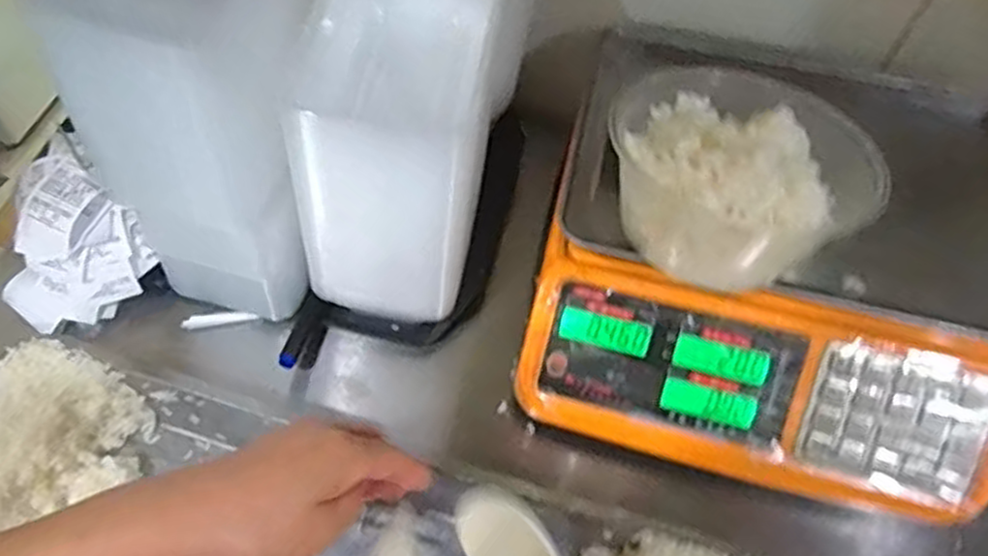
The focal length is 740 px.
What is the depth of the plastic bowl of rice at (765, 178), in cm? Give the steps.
Edges: (618, 178), (890, 178)
Real size ≈ 17.5 cm
Size in the image = 890 - 618 = 272 px
Distance from the camera = focal length · real size / size in the image = 740 · 17.5 / 272 = 47.6 cm
